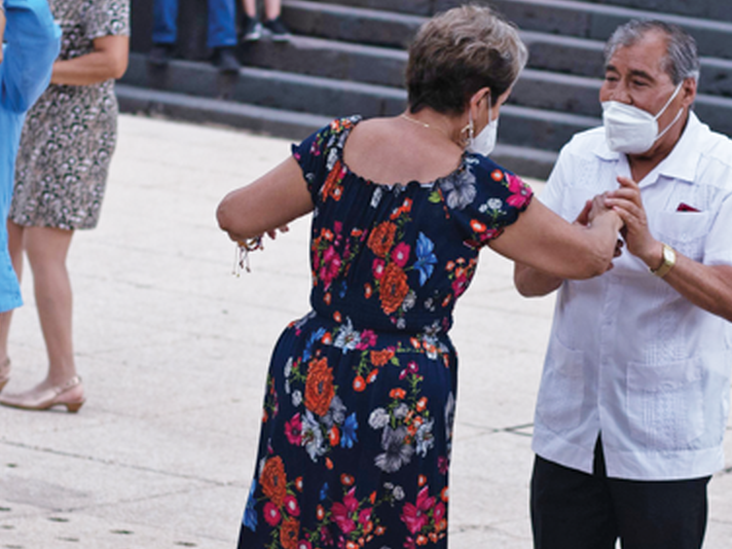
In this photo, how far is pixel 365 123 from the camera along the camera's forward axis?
4990 millimetres

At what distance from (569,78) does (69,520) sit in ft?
32.2

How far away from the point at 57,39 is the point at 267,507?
2242mm

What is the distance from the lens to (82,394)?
926 cm

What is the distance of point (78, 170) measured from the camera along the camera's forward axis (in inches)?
359

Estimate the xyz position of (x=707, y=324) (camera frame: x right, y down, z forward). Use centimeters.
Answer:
(73, 10, 538)

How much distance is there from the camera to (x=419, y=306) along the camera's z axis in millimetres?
4867

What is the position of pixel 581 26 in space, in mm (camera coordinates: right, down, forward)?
(1491, -1721, 17676)

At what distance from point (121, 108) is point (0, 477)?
9513 mm

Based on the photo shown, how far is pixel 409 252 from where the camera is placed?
482 cm

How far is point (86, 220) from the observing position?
920cm

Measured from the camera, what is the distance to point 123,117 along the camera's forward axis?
56.3 ft

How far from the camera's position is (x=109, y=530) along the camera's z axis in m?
7.65

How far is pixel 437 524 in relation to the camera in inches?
195

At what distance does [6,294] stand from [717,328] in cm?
204

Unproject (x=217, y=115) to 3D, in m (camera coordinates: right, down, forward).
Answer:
(-0.98, -1.05, 17.03)
